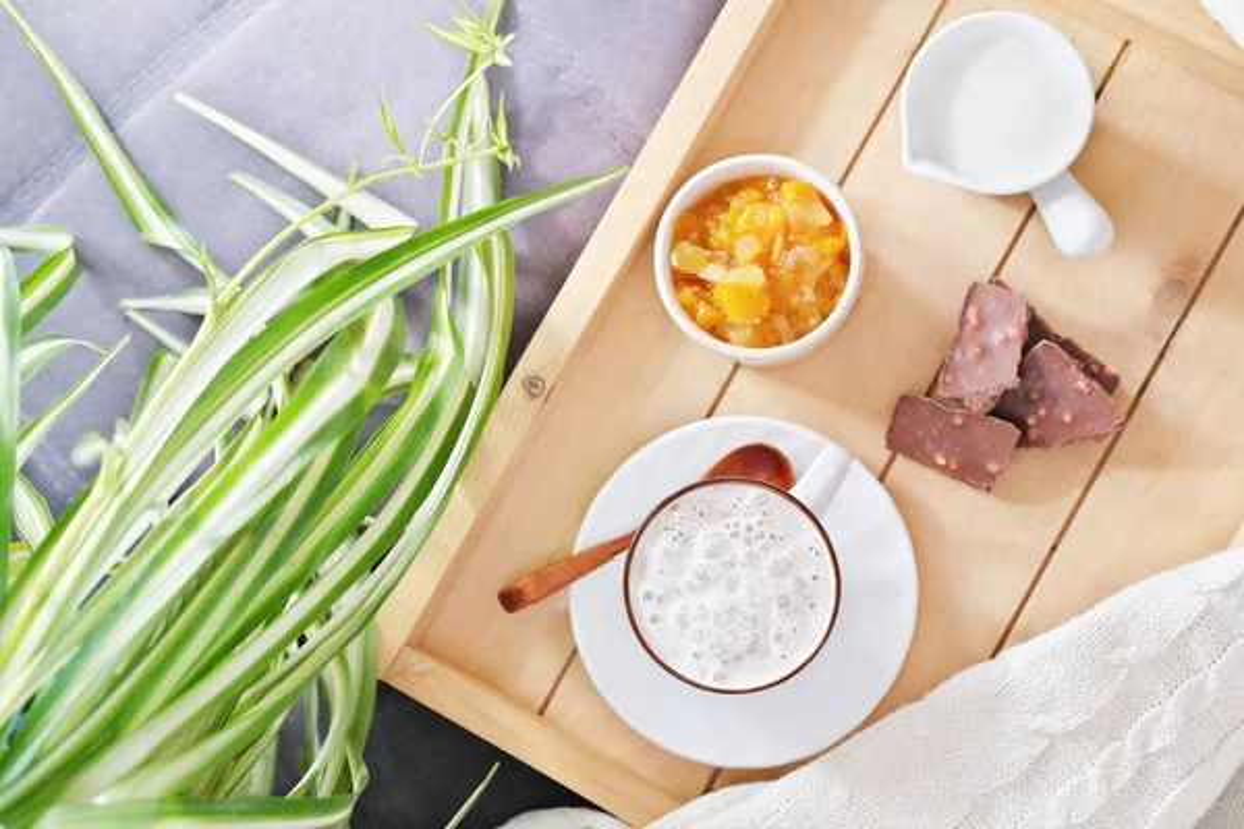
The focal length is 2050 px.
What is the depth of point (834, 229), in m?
0.865
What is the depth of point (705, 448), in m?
0.880
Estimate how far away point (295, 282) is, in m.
0.728
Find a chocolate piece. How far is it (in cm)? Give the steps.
Location: (952, 440)
Edges: (890, 419), (1008, 459)
Size in pixels = √((1008 - 890)² + (459 - 419)²) = 125 px
Actual size ≈ 5.3 cm
Depth = focal length × actual size / size in pixels = 2050 × 5.3 / 125 = 86.9 cm
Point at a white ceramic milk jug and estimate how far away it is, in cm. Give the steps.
Location: (1006, 119)
Edges: (938, 32), (1106, 247)
Size in pixels = √((1106 - 938)² + (247 - 32)²) = 273 px
Actual size ≈ 11.7 cm
Depth = focal length × actual size / size in pixels = 2050 × 11.7 / 273 = 87.9 cm
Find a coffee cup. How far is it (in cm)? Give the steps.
Location: (737, 579)
Edges: (660, 666), (849, 454)
Size in pixels = √((849 - 660)² + (666 - 454)²) = 284 px
Actual size ≈ 11.5 cm
Depth = focal length × actual size / size in pixels = 2050 × 11.5 / 284 = 83.0 cm
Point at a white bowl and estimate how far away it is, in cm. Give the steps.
Location: (741, 173)
Edges: (720, 162), (797, 359)
Size in pixels = √((797 - 720)² + (359 - 162)²) = 212 px
Actual size ≈ 8.9 cm
Depth = focal length × actual size / size in pixels = 2050 × 8.9 / 212 = 86.1 cm
